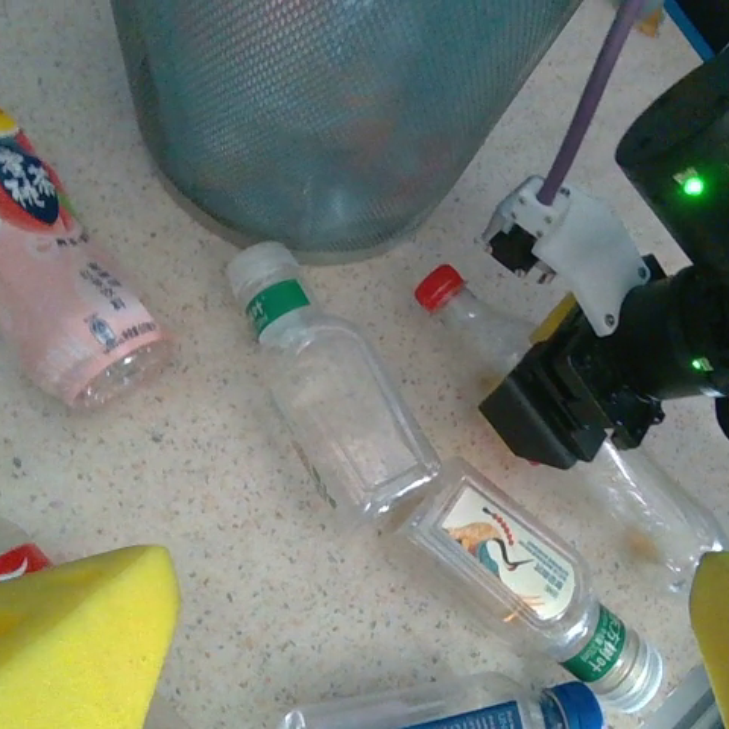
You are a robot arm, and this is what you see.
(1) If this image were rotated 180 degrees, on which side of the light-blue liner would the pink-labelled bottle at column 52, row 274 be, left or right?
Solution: right
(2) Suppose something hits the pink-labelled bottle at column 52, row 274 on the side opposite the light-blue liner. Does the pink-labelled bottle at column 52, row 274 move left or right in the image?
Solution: right
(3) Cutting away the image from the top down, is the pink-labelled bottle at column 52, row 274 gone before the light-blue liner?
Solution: no
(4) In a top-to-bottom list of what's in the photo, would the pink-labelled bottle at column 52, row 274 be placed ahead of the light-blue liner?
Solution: no
